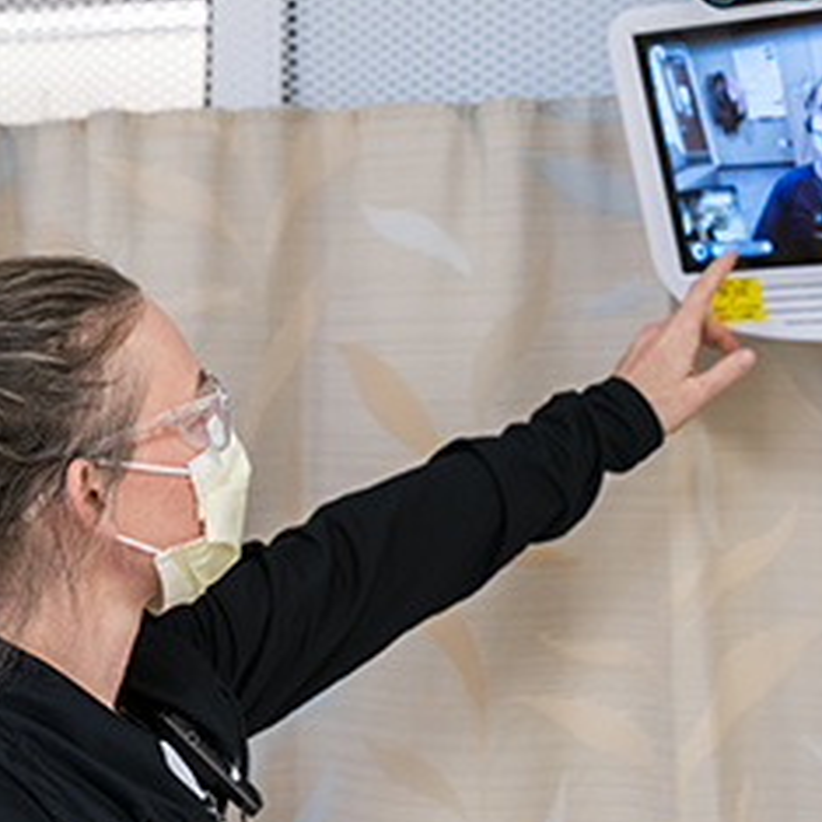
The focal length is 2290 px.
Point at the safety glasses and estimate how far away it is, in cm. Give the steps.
Pixel: (183, 421)
Edges: (89, 449), (232, 411)
Apparent span = sqrt((232 - 89)**2 + (449 - 411)**2) = 148 px
Actual span ~ 12.5 cm
Depth = focal length * actual span / apparent span = 2290 * 12.5 / 148 = 193.4 cm
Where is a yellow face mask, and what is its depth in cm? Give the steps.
Pixel: (215, 522)
Edges: (166, 610), (236, 435)
Apparent span = sqrt((236 - 166)**2 + (610 - 435)**2) = 188 px
Actual span ~ 15.8 cm
Depth = focal length * actual span / apparent span = 2290 * 15.8 / 188 = 192.5 cm
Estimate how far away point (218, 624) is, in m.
2.074
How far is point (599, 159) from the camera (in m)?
2.331
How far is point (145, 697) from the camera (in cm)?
195.7
